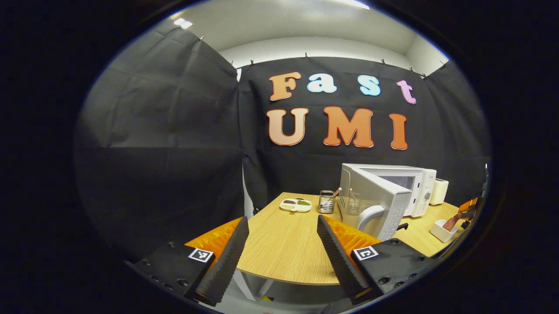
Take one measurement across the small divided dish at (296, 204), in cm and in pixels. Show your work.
Real size ≈ 16.6 cm
Edge pixels: (279, 203), (311, 206)
Size in the image = √((311 − 279)² + (206 − 203)²) = 32 px
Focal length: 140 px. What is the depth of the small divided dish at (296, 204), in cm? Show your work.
Depth = focal length × real size ÷ size in the image = 140 × 16.6 ÷ 32 = 72.6 cm
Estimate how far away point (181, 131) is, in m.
0.578
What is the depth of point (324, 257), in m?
0.272
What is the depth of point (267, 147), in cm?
112.1
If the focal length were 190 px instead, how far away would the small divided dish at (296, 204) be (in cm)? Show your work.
Depth = focal length × real size ÷ size in the image = 190 × 16.6 ÷ 32 = 98.6 cm
